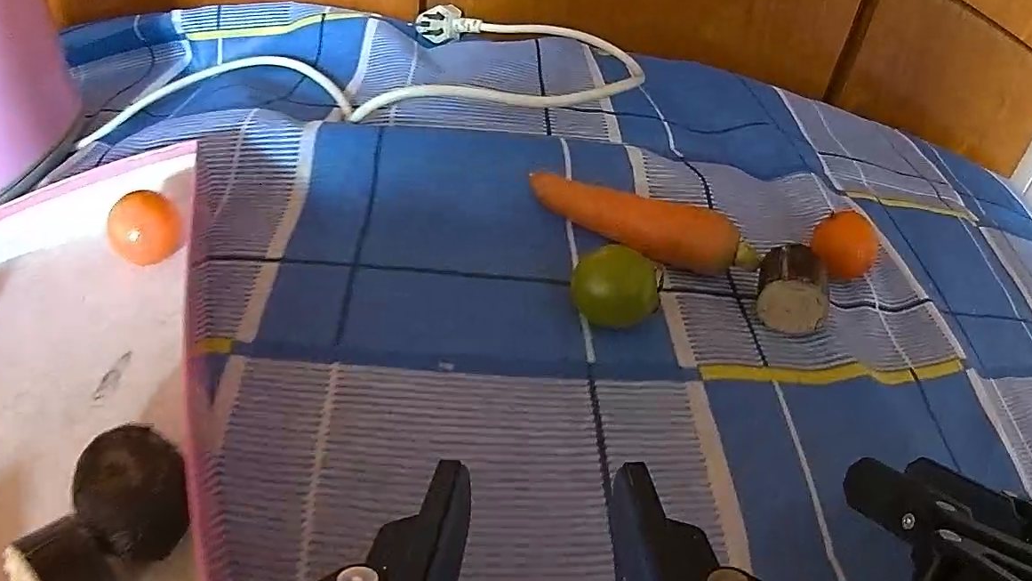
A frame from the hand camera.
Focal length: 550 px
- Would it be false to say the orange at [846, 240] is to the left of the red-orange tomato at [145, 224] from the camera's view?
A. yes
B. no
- A. yes
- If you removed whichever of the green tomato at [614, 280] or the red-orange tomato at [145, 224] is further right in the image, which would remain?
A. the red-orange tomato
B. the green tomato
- A. the red-orange tomato
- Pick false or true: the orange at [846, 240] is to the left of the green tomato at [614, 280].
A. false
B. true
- A. false
